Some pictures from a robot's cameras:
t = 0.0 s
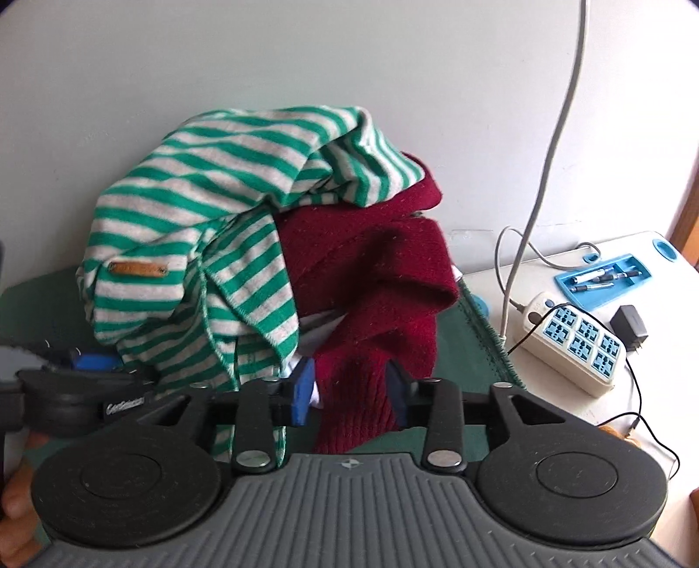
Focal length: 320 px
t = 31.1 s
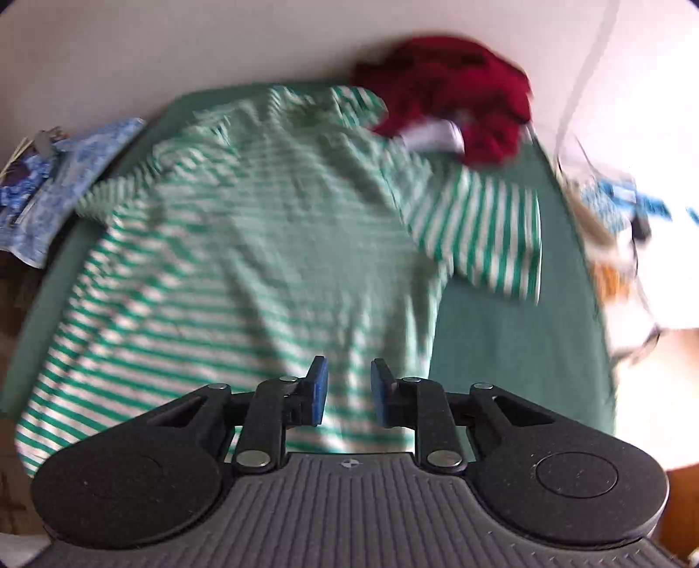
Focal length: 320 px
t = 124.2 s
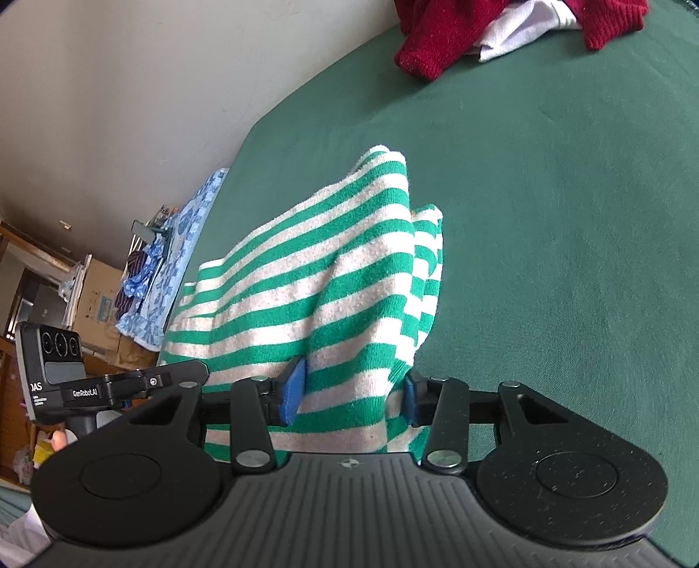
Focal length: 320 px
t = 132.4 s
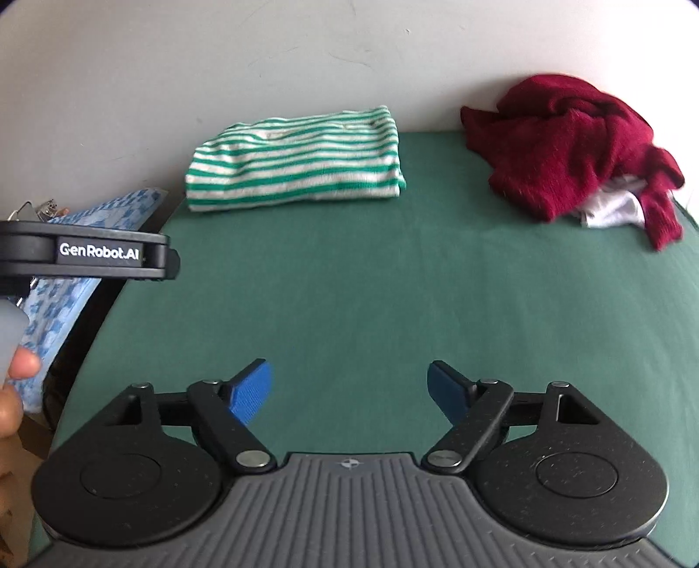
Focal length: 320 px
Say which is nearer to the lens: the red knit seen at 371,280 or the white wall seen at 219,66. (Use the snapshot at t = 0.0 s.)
red knit

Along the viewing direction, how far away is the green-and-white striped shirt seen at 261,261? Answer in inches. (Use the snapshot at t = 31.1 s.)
13.6

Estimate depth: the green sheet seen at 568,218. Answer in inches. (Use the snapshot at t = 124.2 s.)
5.2

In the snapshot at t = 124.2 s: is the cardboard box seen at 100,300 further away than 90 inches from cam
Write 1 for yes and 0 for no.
0

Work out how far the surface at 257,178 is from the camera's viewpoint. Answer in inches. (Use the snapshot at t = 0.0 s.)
7.9

